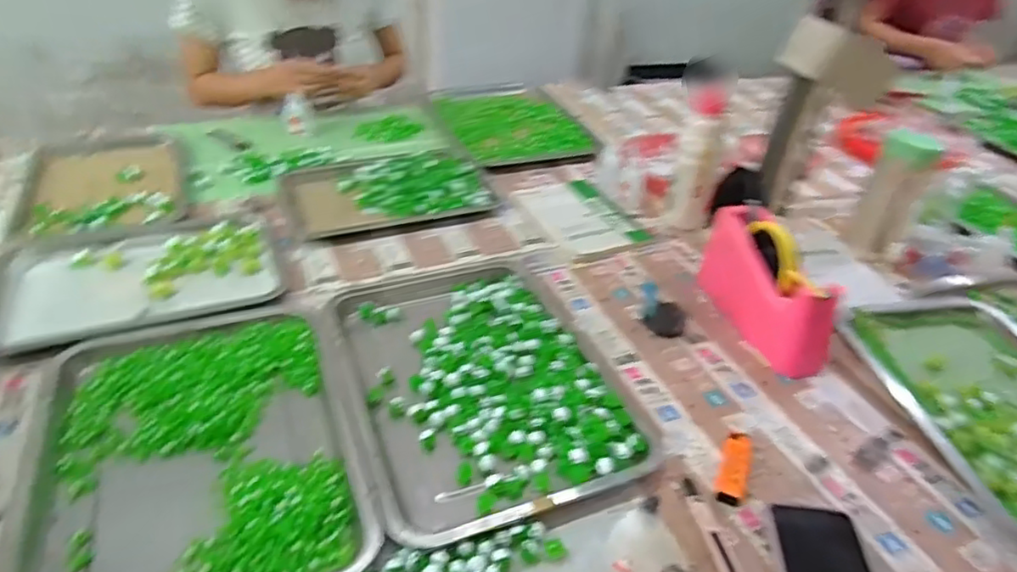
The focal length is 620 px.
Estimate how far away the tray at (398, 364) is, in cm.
65.9
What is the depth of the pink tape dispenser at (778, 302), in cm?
73.4
